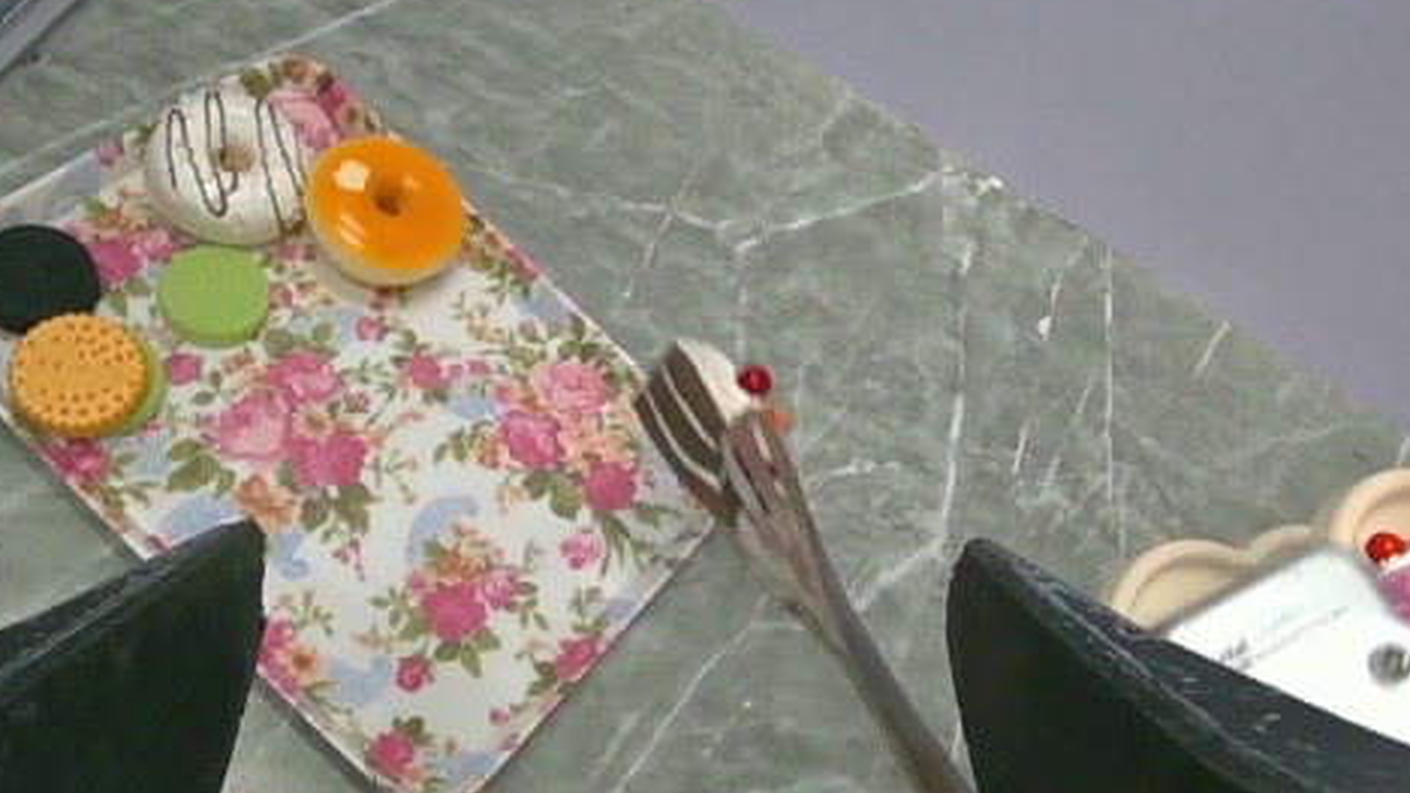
What's the distance to the floral tray near (462, 502) from the camera position?
49.5 cm
What's the distance to the orange doughnut near (384, 200) from the camera position?
52.0 cm
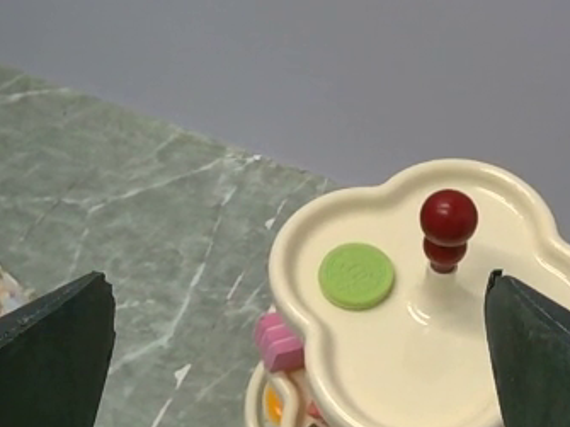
What's the distance to the green disc near (356, 274) from the camera position?
39.7 cm
